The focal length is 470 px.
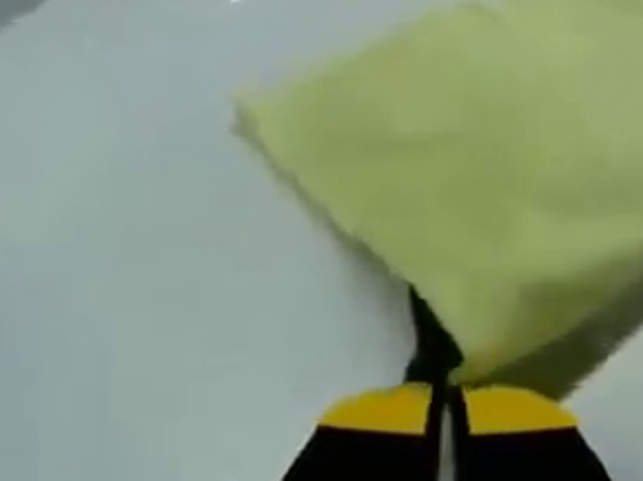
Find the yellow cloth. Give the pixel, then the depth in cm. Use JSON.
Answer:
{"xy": [553, 162], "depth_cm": 17.8}

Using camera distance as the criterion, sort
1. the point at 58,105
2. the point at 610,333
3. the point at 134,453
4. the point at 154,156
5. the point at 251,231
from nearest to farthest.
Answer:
the point at 610,333
the point at 134,453
the point at 251,231
the point at 154,156
the point at 58,105

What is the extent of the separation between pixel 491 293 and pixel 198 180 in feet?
0.520

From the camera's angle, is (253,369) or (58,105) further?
(58,105)

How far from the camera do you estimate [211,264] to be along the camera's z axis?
0.655 feet

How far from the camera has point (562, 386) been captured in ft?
0.416

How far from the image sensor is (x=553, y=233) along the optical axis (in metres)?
0.154

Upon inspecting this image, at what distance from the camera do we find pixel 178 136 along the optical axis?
0.893 feet

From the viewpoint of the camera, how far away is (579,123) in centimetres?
19.0

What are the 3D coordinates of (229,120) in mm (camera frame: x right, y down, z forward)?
(-56, -68, 270)

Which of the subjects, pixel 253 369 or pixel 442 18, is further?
pixel 442 18

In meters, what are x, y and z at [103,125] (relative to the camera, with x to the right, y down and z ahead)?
(-0.164, -0.075, 0.311)

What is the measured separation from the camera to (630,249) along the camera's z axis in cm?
14.3

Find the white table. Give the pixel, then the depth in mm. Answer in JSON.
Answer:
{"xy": [54, 306], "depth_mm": 207}

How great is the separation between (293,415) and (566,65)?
225 mm

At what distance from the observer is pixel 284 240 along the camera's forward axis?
198mm

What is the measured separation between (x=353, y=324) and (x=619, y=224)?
10.6cm

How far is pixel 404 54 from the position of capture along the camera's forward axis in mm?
261

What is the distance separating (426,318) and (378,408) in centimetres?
5.7
